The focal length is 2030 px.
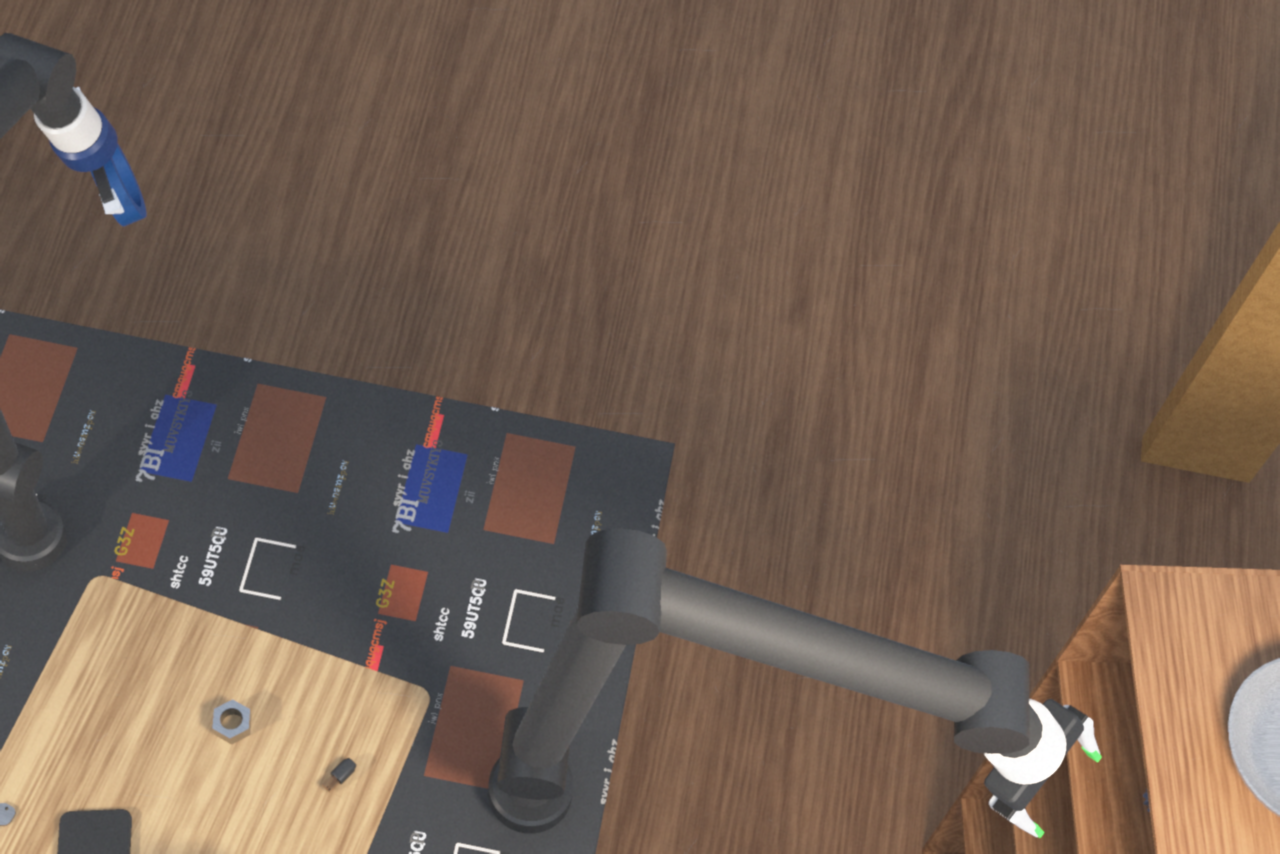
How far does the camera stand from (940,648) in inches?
126.17

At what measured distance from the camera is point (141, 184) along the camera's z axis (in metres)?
3.495

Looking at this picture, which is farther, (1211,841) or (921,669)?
(1211,841)

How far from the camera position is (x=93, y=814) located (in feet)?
7.003

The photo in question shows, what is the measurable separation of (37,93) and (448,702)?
2.576 ft

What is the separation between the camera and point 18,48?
1.916 metres

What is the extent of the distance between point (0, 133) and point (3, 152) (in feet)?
5.742

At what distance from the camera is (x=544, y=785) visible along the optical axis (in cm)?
205.0

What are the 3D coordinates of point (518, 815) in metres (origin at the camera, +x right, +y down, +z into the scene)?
(-0.129, 0.411, 2.146)

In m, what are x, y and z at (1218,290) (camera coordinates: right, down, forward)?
(1.021, -0.241, 3.579)

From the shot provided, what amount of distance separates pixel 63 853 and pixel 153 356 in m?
0.608

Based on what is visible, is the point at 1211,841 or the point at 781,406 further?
the point at 781,406

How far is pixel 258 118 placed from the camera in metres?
3.582

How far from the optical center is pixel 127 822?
213.4 centimetres

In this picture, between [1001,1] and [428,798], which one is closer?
[428,798]

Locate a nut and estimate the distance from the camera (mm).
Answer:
(227, 711), 2196 mm

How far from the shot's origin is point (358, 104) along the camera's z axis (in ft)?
11.859

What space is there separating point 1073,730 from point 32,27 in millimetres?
2472
